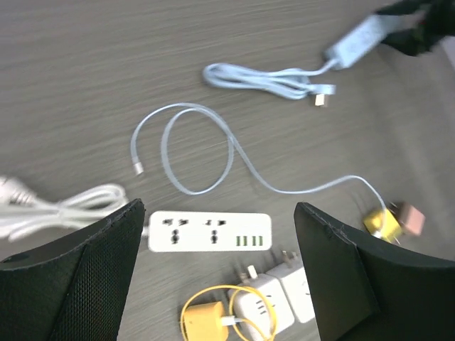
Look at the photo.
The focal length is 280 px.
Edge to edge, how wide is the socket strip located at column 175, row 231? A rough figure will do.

5 cm

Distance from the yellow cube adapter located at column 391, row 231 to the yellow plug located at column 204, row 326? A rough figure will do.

32 cm

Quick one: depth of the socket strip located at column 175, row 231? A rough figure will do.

34 cm

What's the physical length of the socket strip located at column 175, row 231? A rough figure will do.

16 cm

